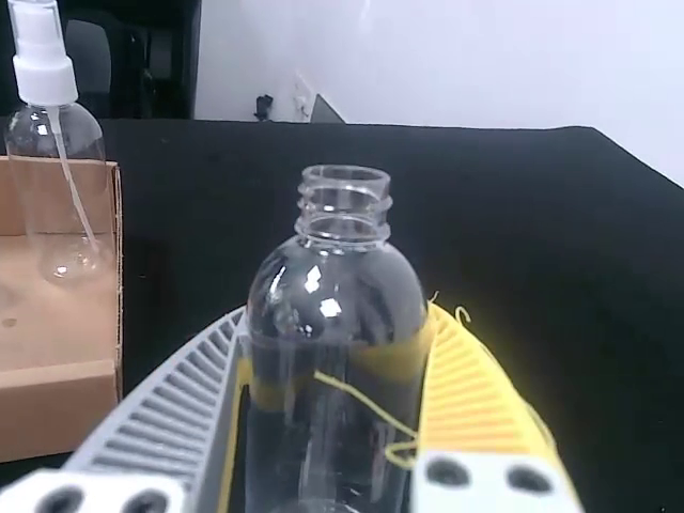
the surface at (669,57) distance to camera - 64.9 centimetres
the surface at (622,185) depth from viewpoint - 61.9 centimetres
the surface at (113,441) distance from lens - 8.5 centimetres
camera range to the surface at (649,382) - 33.0 centimetres
